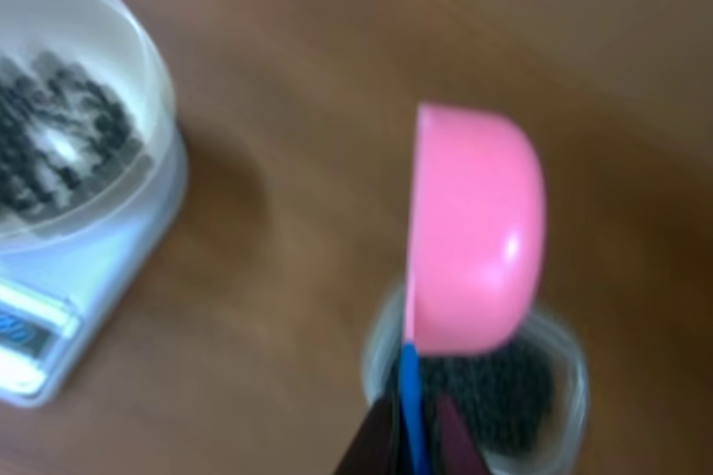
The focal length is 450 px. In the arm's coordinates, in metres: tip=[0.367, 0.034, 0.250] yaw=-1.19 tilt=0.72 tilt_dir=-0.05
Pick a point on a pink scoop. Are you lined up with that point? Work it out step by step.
Pink scoop: at (477, 211)
Where the gripper would land if it went straight down: (294, 365)
Offset right in the picture ≈ 0.016 m
Offset up in the picture ≈ 0.046 m
Picture right, in the arm's axes = (cos(yaw), sin(yaw)) = (cos(-1.19), sin(-1.19)) = (0.372, -0.928)
Picture up, in the arm's axes = (-sin(yaw), cos(yaw)) = (0.928, 0.372)
Move = offset right · picture right + offset up · picture up = 0.016 · (0.372, -0.928) + 0.046 · (0.928, 0.372) = (0.049, 0.002) m
Goal = tip + move = (0.367, 0.034) + (0.049, 0.002) = (0.416, 0.036) m
Distance to move = √(0.049² + 0.002²) = 0.049 m
Lined up (within 0.02 m)? 0.049 ≥ 0.02, so no
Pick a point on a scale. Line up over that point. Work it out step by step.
Scale: at (58, 264)
Where the gripper would land if it went straight down: (294, 365)
Offset right in the picture ≈ -0.153 m
Offset up in the picture ≈ 0.062 m
Picture right, in the arm's axes = (cos(yaw), sin(yaw)) = (cos(-1.19), sin(-1.19)) = (0.372, -0.928)
Picture up, in the arm's axes = (-sin(yaw), cos(yaw)) = (0.928, 0.372)
Move = offset right · picture right + offset up · picture up = -0.153 · (0.372, -0.928) + 0.062 · (0.928, 0.372) = (0.001, 0.165) m
Goal = tip + move = (0.367, 0.034) + (0.001, 0.165) = (0.368, 0.199) m
Distance to move = √(0.001² + 0.165²) = 0.165 m
Lined up already (within 0.02 m)? 0.165 ≥ 0.02, so no
